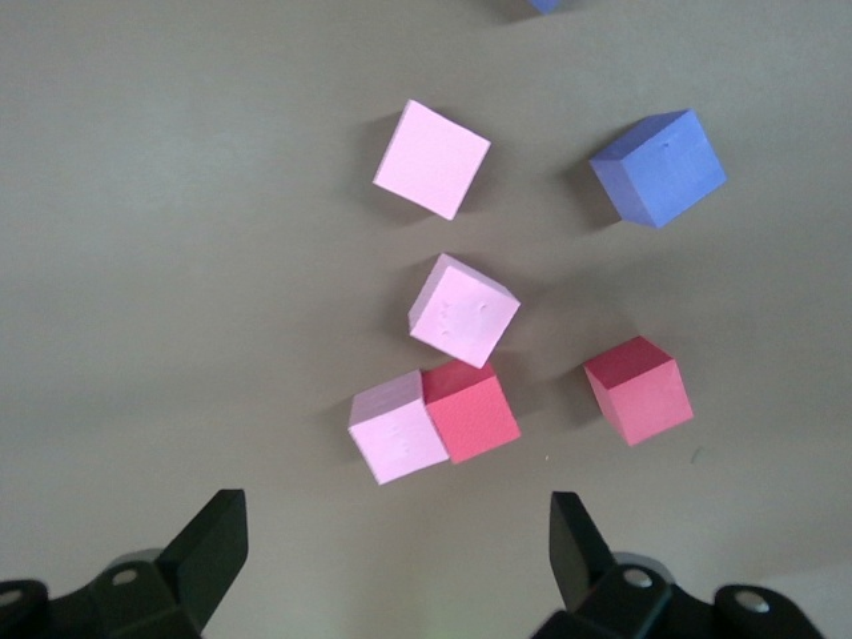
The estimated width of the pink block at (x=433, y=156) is 6.1 cm.
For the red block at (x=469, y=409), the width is 6.1 cm.
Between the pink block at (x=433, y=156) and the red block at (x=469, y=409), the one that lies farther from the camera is the red block.
